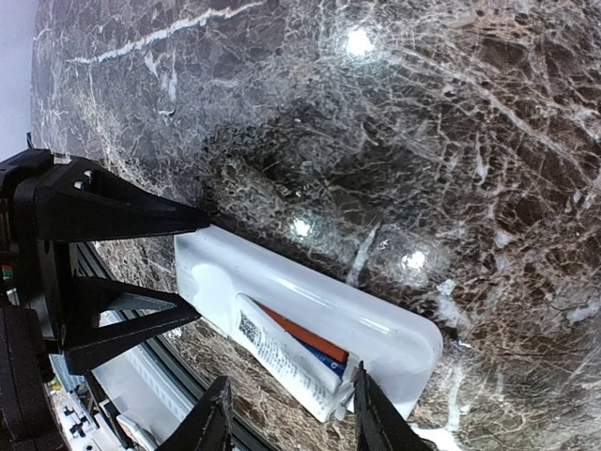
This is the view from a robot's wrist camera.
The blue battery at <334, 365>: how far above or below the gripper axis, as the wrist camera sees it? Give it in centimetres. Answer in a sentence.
In end-effector coordinates, the vertical delta from the gripper's pointing axis to the blue battery at <334, 365> is 0.4 cm up.
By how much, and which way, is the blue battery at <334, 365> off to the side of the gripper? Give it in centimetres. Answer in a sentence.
To line the gripper up with the blue battery at <334, 365>, it needs to move 1.4 cm to the right.
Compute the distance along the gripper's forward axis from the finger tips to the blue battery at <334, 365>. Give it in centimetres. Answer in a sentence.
The axial distance from the jaws to the blue battery at <334, 365> is 0.6 cm.
